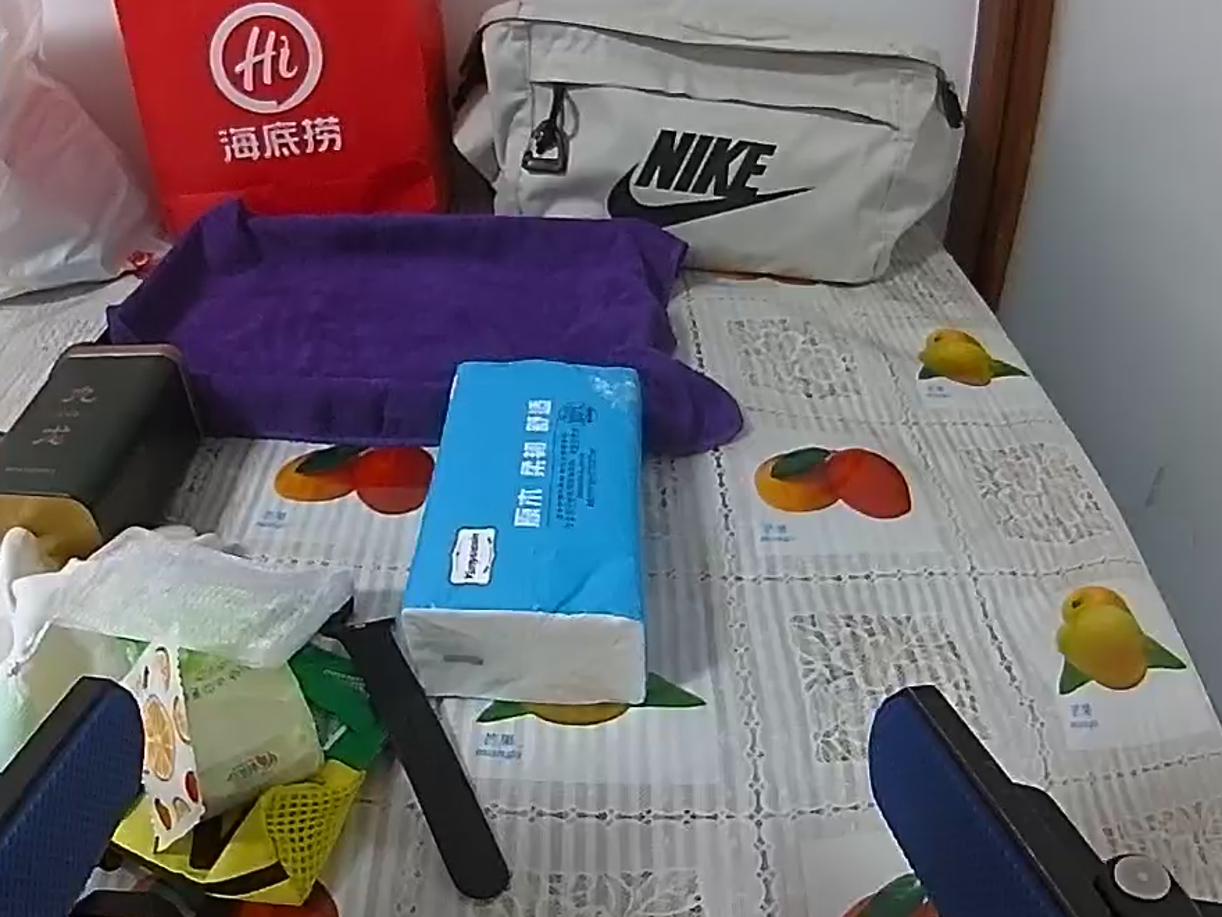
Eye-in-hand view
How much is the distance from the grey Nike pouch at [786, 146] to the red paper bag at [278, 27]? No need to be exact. ~0.36 m
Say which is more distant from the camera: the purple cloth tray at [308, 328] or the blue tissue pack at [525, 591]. the purple cloth tray
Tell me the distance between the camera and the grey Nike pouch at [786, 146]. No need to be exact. ~0.54 m
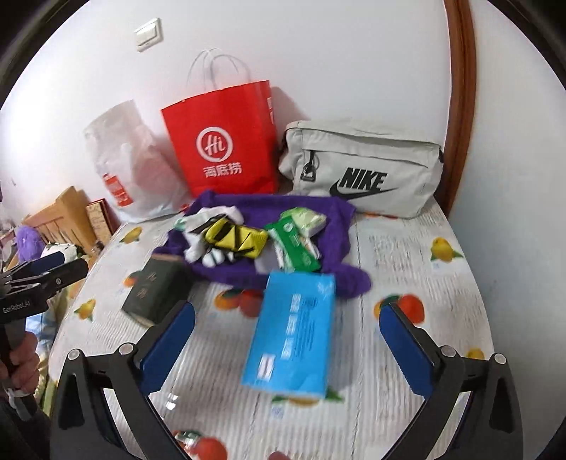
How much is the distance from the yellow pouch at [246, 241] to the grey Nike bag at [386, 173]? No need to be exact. ~0.29 m
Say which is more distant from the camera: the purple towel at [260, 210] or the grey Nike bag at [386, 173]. the purple towel
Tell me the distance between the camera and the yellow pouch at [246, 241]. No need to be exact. ~0.36 m
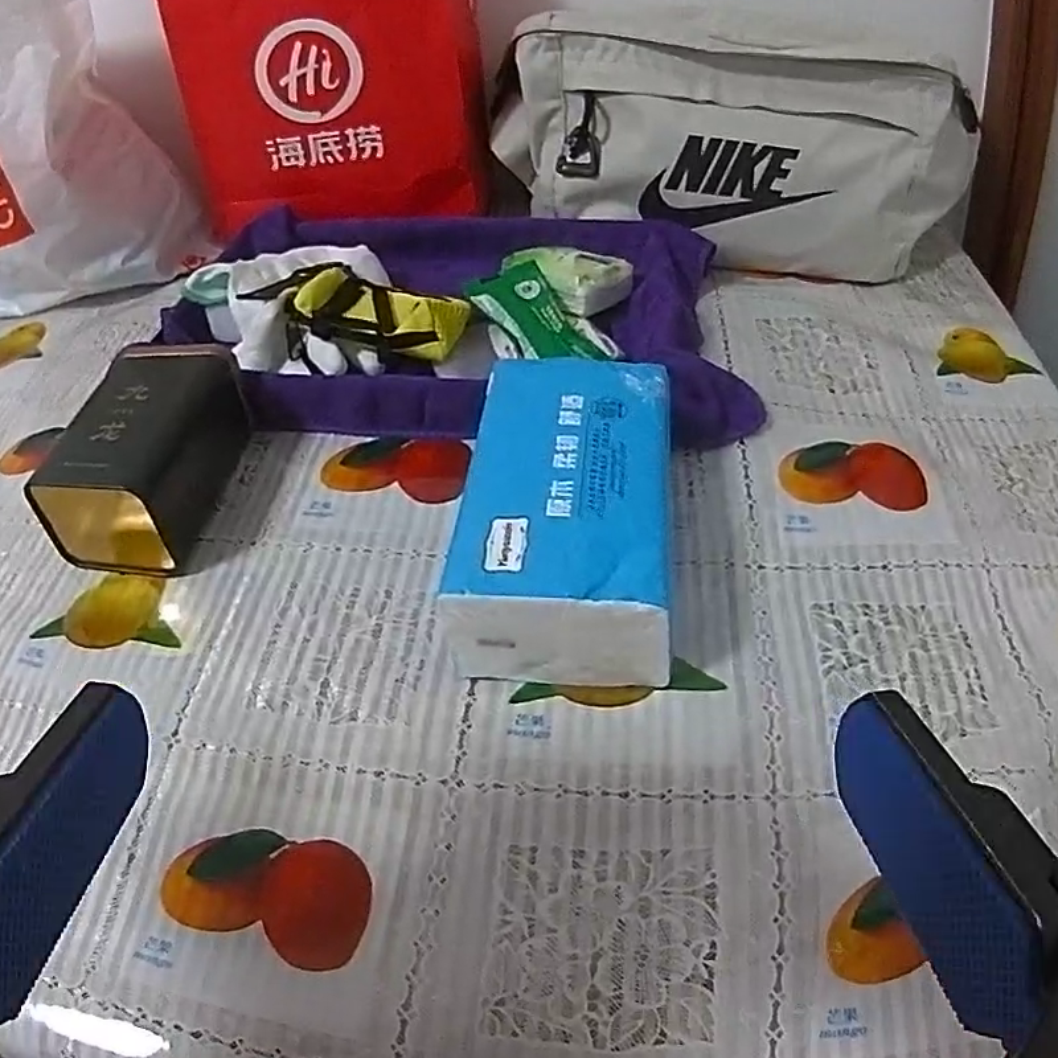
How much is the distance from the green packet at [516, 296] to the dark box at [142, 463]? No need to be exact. ~0.26 m
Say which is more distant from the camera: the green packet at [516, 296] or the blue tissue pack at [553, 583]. the green packet
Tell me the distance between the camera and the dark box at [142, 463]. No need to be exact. ~0.36 m
